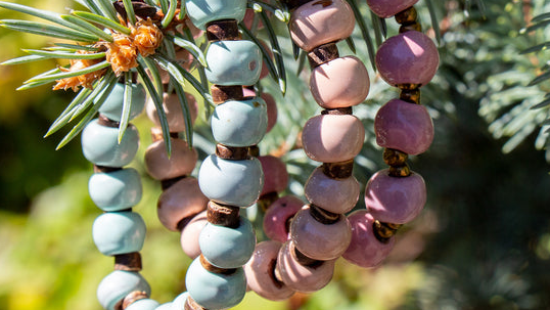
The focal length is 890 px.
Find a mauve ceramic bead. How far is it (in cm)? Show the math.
Location: (407, 58)
Endpoints: (376, 63), (438, 55)
Size in the image = √((438 − 376)² + (63 − 55)²) = 63 px
True size ≈ 1.1 cm
Depth = focal length × true size / size in the image = 890 × 1.1 / 63 = 15.5 cm
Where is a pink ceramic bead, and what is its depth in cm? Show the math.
Location: (332, 137)
Endpoints: (302, 141), (364, 133)
Size in the image = √((364 − 302)² + (141 − 133)²) = 63 px
True size ≈ 1.0 cm
Depth = focal length × true size / size in the image = 890 × 1.0 / 63 = 14.1 cm
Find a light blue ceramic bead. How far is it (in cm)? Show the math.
Location: (231, 180)
Endpoints: (199, 175), (262, 185)
Size in the image = √((262 − 199)² + (185 − 175)²) = 64 px
True size ≈ 1.0 cm
Depth = focal length × true size / size in the image = 890 × 1.0 / 64 = 13.9 cm
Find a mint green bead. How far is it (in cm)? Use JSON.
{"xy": [216, 1], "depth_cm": 14.2}
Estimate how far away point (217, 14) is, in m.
0.143
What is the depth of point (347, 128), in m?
0.145
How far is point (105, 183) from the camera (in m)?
0.165
